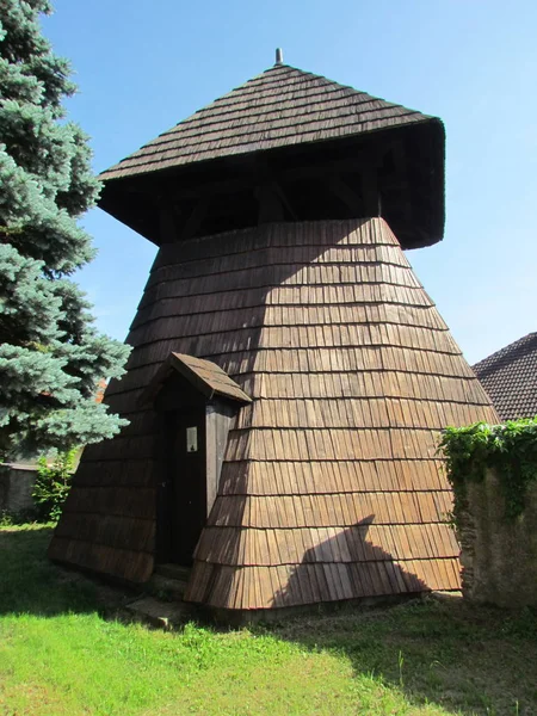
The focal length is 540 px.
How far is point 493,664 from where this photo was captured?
430 centimetres

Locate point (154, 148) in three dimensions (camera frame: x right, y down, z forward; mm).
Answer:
(-1849, -3398, 8820)

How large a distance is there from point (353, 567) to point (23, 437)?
3.56m

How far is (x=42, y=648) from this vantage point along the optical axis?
477 cm

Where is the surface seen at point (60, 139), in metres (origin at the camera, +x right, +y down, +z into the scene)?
(-1.98, -2.08, 5.17)

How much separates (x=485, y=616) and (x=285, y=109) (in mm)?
7372

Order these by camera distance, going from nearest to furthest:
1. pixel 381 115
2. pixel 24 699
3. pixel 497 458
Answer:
pixel 24 699 → pixel 497 458 → pixel 381 115

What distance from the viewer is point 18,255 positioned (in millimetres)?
4656

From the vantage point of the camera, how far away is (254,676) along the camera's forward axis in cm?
437

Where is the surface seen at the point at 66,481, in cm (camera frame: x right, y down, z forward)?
(-536, 327, 1441)

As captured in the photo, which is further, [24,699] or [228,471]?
[228,471]

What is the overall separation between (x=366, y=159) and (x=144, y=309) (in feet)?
13.5

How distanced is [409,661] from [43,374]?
3777 mm

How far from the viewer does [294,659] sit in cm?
462

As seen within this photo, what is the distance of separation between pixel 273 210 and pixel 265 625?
18.5 feet

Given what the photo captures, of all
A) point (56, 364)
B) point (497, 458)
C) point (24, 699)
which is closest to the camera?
point (24, 699)

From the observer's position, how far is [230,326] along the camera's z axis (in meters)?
7.38

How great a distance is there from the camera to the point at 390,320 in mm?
7254

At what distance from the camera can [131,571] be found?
21.7ft

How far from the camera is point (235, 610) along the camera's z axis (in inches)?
212

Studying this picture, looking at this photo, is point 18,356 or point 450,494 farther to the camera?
point 450,494

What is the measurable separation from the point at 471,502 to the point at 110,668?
3770 millimetres

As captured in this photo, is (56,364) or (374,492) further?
(374,492)
